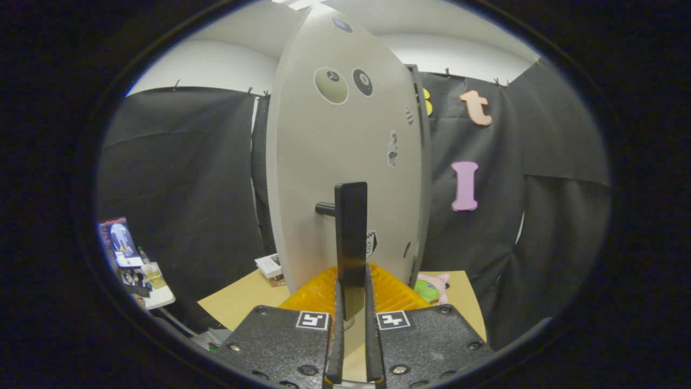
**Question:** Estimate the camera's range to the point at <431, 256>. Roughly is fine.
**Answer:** 103 centimetres, roughly.

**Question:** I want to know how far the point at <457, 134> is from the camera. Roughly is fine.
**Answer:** Roughly 83 centimetres from the viewpoint.

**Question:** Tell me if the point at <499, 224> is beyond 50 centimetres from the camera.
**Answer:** yep

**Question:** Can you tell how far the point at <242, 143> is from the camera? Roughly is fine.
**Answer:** I'd say 111 centimetres.

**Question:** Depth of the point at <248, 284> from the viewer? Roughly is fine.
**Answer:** Close to 70 centimetres.

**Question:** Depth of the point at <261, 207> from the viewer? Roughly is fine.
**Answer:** 128 centimetres or so.

